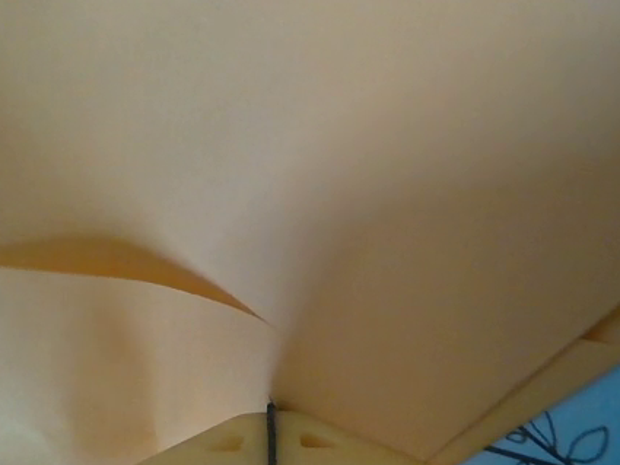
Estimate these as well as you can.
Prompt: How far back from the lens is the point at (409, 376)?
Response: About 7.0 centimeters.

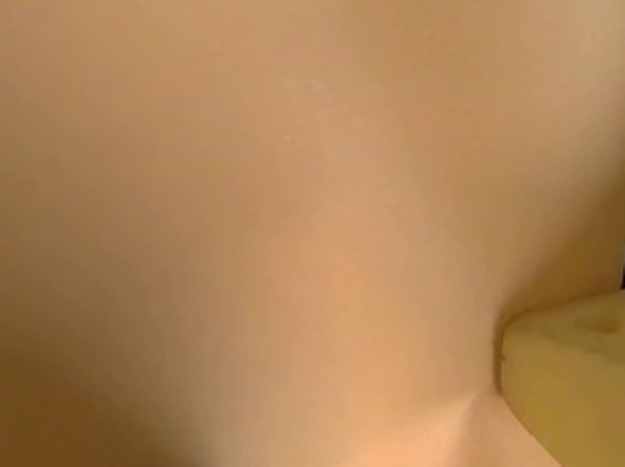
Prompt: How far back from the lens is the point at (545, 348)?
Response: About 11.2 centimeters.

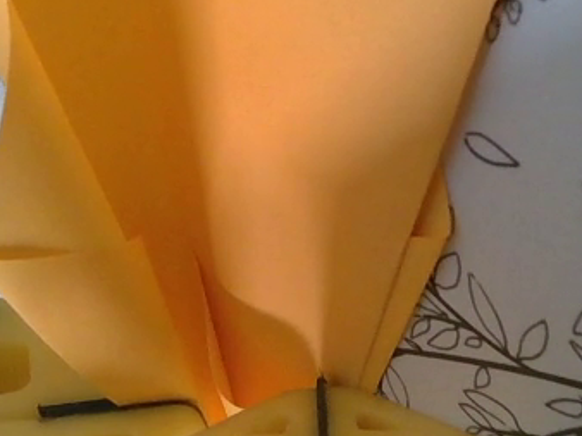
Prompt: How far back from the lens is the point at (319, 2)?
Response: About 6.1 centimeters.

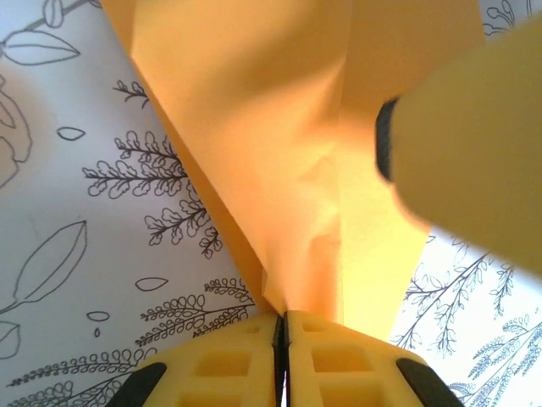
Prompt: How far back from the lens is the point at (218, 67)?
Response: About 7.5 centimeters.

